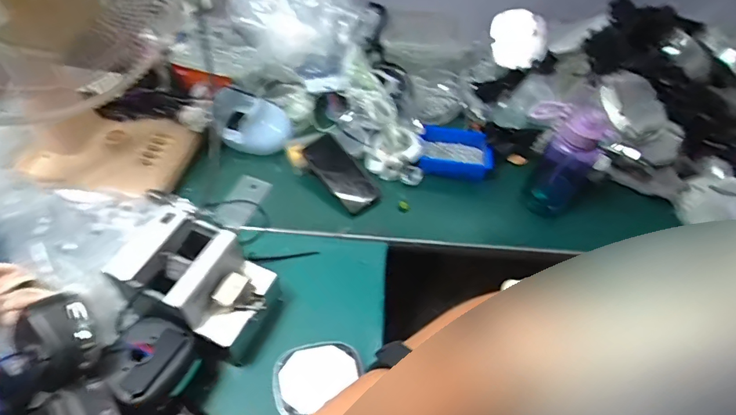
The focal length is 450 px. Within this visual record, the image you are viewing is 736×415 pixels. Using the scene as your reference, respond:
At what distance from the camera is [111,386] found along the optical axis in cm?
52.4

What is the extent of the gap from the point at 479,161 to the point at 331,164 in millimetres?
296

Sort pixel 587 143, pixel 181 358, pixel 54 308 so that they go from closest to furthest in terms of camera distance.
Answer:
pixel 54 308
pixel 181 358
pixel 587 143

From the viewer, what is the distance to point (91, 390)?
48.9 centimetres

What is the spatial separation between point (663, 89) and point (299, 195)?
744 mm

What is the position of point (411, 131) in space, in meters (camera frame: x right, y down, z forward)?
(0.088, -0.154, 0.917)

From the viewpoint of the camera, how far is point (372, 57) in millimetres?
1056

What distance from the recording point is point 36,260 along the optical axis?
0.578 metres

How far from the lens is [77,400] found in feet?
1.550

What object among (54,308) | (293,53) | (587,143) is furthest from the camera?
(293,53)

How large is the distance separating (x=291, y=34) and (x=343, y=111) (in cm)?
22.1

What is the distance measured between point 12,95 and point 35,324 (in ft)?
1.489

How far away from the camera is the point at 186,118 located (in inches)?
32.93

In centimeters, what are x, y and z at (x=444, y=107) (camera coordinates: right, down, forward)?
(17.1, -22.3, 100.1)

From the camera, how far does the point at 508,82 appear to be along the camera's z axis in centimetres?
106.7

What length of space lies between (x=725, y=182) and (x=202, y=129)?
98.7cm

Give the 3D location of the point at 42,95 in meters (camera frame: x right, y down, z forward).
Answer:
(-0.574, -0.197, 0.793)

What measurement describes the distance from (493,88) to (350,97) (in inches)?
13.32

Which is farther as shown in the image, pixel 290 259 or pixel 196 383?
pixel 290 259

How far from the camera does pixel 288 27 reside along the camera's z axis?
1008mm

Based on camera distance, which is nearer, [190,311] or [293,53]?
[190,311]

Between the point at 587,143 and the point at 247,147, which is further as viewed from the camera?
the point at 247,147

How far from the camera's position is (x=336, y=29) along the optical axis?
0.995m
